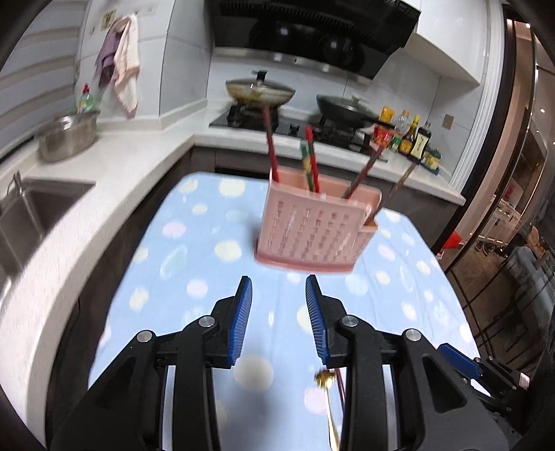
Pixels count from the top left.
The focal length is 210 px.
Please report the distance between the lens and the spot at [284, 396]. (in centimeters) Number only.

19.2

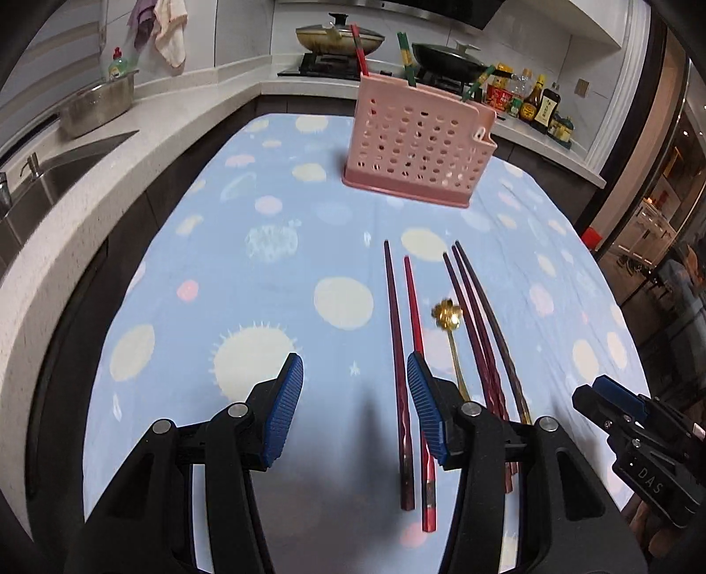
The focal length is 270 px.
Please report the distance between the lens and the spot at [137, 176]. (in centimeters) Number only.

22.9

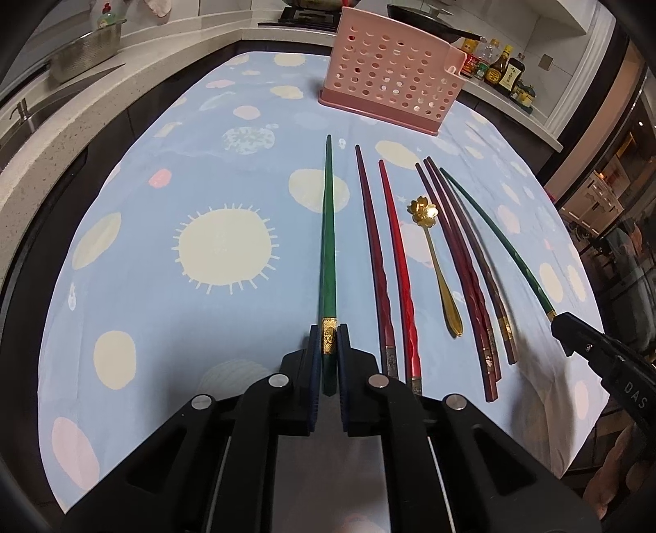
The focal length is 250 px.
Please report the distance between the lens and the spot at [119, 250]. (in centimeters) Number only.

12.8

